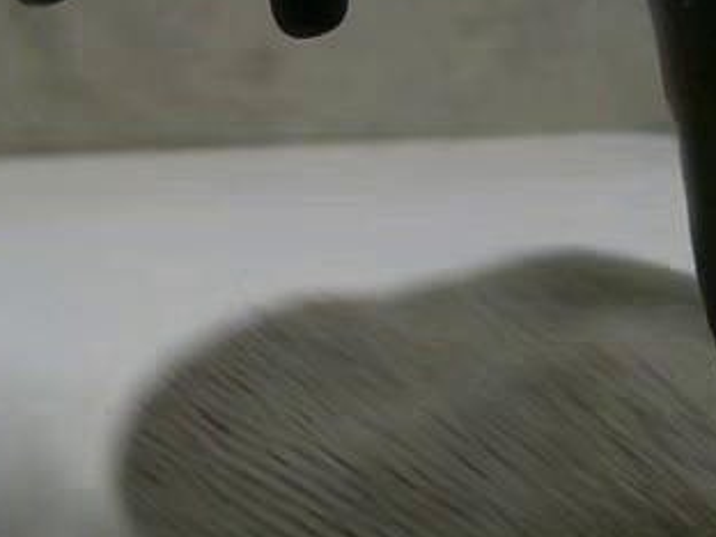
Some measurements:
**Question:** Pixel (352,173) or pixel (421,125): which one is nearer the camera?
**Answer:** Pixel (352,173).

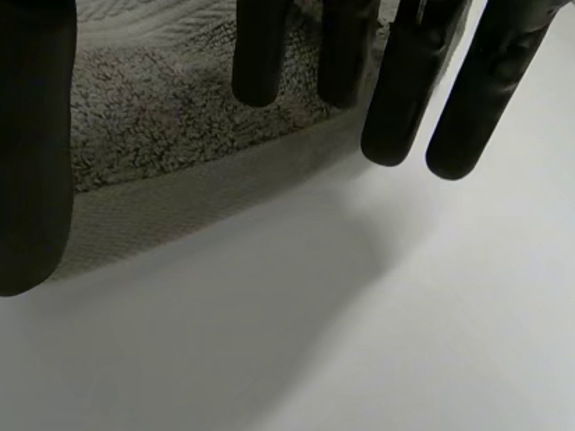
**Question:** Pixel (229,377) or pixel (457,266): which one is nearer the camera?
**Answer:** Pixel (229,377).

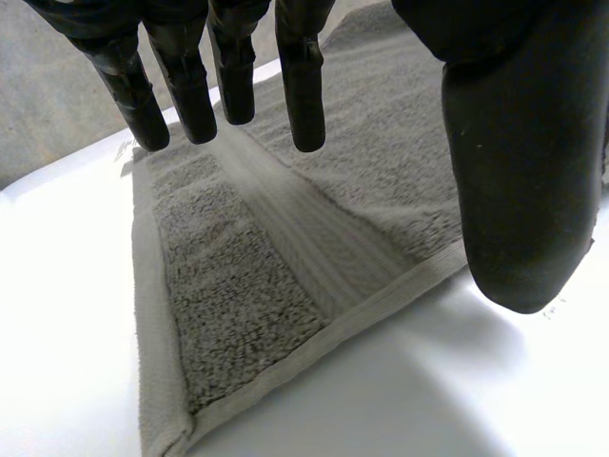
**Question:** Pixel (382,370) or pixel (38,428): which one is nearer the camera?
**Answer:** Pixel (382,370).

